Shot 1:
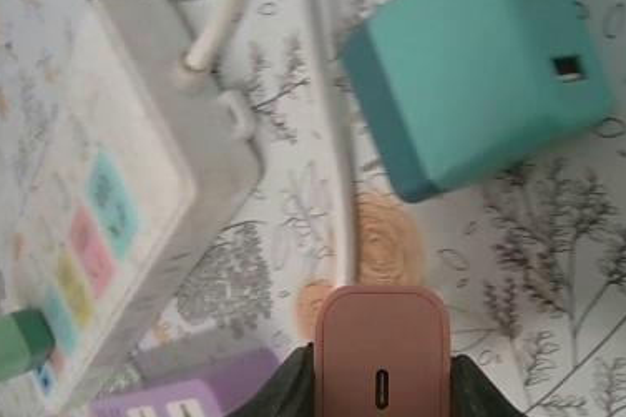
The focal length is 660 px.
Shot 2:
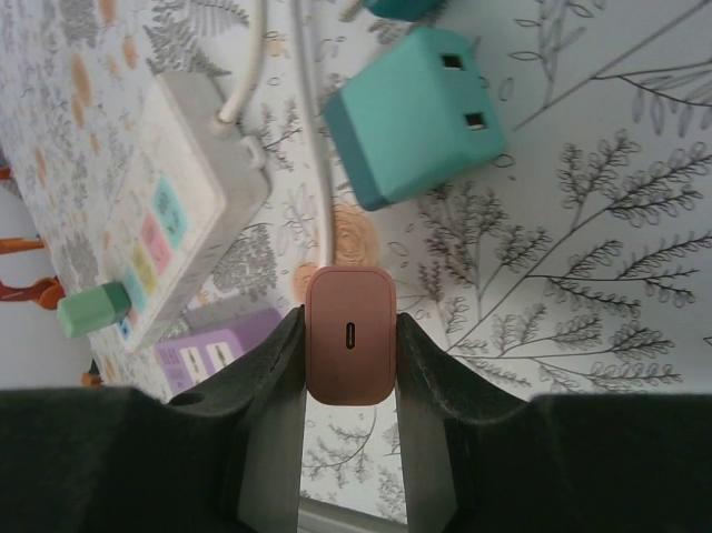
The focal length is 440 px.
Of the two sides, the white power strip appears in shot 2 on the left.
